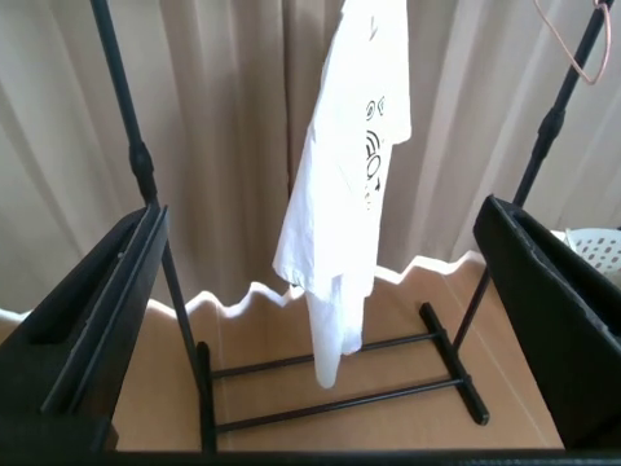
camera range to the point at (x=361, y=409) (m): 1.21
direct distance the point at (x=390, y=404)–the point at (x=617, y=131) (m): 1.06
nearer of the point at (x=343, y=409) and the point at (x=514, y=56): point at (x=514, y=56)
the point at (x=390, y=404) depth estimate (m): 1.22
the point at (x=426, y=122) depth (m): 1.11
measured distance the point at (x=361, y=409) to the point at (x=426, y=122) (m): 0.82
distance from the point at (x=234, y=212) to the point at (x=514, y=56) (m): 0.82
